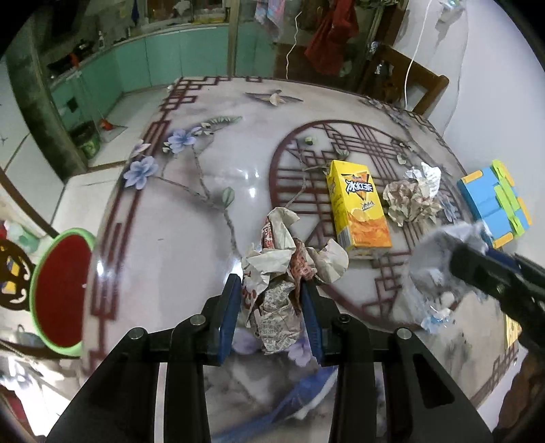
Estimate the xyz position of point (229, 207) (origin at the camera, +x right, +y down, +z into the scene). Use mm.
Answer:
(-49, -20, 253)

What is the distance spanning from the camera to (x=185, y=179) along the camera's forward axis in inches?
10.53

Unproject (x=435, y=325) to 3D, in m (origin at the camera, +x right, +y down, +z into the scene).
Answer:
(0.229, 0.140, 0.193)

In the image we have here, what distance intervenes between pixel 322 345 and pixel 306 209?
0.211 metres

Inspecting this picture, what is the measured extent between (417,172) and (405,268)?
16.7cm

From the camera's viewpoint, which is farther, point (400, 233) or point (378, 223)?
point (400, 233)

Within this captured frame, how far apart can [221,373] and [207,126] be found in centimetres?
36.6

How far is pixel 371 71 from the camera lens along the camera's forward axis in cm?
73.2

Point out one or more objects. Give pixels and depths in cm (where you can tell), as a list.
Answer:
- wooden chair (409, 82)
- table (204, 211): 24.6 cm
- yellow drink carton (358, 204): 23.3 cm
- crumpled printed paper wad (286, 266): 10.7 cm
- green-rimmed red bin (58, 290)

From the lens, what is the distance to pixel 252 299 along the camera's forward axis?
0.342 feet

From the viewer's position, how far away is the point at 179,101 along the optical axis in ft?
1.239

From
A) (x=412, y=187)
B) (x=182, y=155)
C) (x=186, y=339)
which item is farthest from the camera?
(x=182, y=155)

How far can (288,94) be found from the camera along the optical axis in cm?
43.7

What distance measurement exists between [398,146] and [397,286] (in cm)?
34.0

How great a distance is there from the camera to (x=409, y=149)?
40.1 cm

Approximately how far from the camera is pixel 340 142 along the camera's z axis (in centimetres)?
35.5

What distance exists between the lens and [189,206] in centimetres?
24.7

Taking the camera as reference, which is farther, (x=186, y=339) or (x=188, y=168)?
(x=188, y=168)
